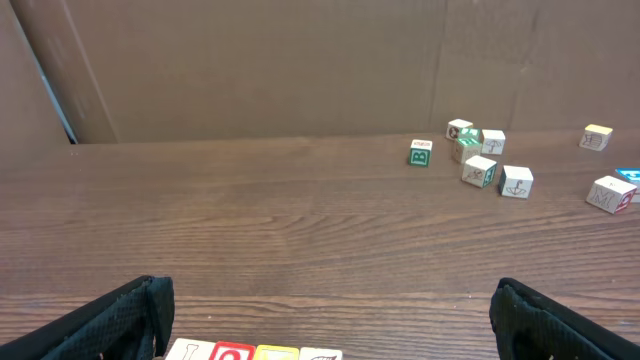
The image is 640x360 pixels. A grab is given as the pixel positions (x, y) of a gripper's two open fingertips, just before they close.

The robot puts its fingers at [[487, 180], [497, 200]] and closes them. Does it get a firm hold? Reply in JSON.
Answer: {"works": false, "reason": "slips"}

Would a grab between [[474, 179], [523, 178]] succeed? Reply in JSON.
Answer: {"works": false, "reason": "slips"}

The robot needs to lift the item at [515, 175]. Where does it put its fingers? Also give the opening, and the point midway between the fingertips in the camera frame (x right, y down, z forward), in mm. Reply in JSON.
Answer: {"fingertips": [[493, 187], [532, 189]], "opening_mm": 46, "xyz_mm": [246, 10, 414]}

